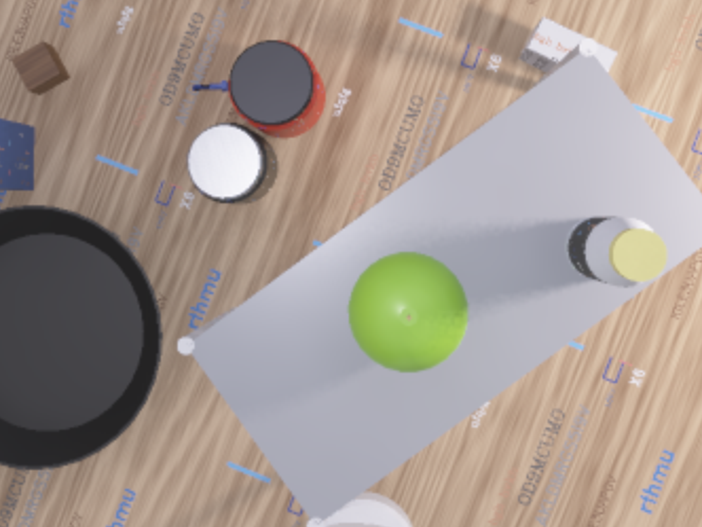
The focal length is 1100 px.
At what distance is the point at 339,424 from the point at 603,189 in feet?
0.801

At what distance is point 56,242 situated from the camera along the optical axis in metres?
1.030

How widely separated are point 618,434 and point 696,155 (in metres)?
0.262

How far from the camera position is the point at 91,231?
100.2 centimetres

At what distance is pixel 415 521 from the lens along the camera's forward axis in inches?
40.66

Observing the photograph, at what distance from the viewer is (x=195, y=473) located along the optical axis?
1.038 m

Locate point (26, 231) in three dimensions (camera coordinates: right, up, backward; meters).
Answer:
(-0.306, 0.030, -1.024)

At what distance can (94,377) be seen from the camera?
1.034 metres

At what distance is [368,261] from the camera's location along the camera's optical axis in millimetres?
771

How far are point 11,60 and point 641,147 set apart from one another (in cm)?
57.3

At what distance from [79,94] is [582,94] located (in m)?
0.497

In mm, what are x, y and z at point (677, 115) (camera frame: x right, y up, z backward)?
(296, 135, -1007)

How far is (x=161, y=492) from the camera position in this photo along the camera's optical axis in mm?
1040

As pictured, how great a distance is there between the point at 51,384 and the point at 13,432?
5.7 centimetres

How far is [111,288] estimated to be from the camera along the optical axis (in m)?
1.030

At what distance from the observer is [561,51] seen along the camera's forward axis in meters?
0.940

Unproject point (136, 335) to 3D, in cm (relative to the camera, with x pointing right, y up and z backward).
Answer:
(-20.2, -6.7, -103.1)

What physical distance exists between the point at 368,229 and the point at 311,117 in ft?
0.718
